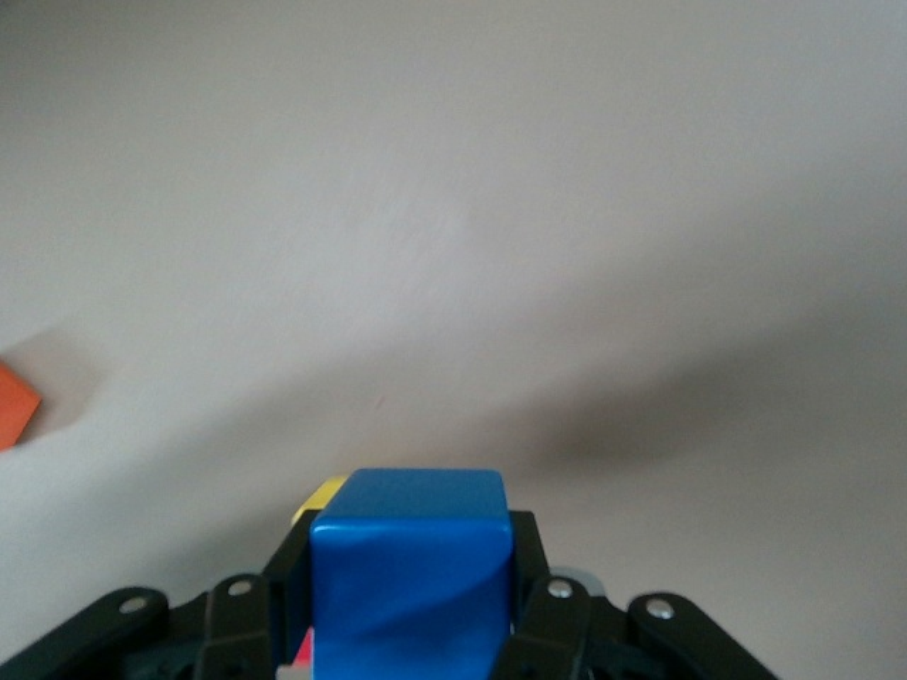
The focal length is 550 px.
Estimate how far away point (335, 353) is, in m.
0.339
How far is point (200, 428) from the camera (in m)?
0.363
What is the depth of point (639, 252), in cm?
30.2
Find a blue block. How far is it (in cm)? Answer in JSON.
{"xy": [413, 574], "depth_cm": 13.0}
